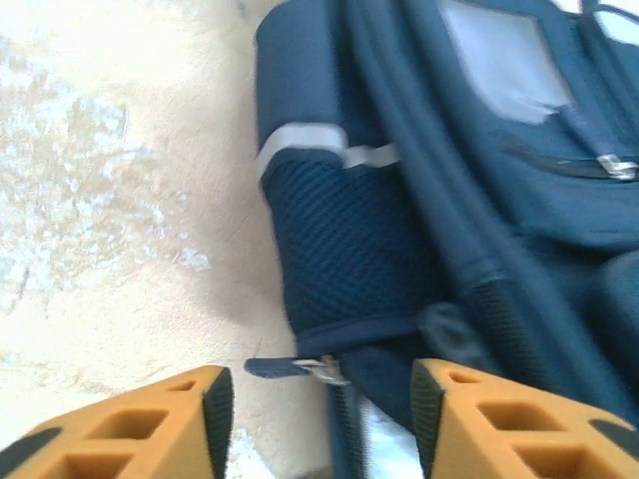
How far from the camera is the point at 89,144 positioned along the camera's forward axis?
17.7cm

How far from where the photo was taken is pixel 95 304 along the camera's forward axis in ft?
0.54

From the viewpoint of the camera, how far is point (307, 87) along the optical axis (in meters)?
0.14

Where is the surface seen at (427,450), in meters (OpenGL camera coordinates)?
(0.024, -0.046, -0.082)

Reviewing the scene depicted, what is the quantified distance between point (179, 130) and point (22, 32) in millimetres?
80

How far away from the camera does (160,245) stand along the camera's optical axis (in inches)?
6.99

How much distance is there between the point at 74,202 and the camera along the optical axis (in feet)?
0.56

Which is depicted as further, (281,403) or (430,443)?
(281,403)

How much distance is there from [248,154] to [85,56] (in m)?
0.09

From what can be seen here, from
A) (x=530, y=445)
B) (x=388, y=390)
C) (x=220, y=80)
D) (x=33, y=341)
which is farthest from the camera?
(x=220, y=80)

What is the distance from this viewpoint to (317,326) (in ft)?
0.41

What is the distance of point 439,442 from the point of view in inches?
2.93

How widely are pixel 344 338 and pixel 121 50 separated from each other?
177 millimetres

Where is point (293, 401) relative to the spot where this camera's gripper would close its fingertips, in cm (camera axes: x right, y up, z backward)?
(-1.1, -4.2, -8.7)

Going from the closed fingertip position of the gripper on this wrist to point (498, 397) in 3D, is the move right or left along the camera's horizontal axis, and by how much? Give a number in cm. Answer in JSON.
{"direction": "right", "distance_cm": 3.3}

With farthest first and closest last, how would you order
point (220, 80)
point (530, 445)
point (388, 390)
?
1. point (220, 80)
2. point (388, 390)
3. point (530, 445)

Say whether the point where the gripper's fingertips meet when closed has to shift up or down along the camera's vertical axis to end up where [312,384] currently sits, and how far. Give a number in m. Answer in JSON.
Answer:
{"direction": "down", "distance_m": 0.036}

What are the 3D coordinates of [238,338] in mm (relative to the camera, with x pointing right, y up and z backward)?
(-36, -47, -180)

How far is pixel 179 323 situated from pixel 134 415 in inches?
4.15

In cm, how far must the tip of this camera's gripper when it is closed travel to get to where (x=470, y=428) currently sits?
4.0

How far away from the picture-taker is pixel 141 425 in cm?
7.2

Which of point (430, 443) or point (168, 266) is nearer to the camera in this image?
point (430, 443)

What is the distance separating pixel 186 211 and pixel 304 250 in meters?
0.08

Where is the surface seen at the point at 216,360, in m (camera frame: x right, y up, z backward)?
(-0.045, -0.056, -0.175)

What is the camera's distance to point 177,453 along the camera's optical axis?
61 millimetres

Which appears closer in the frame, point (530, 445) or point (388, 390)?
point (530, 445)

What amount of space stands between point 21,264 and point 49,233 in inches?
0.64
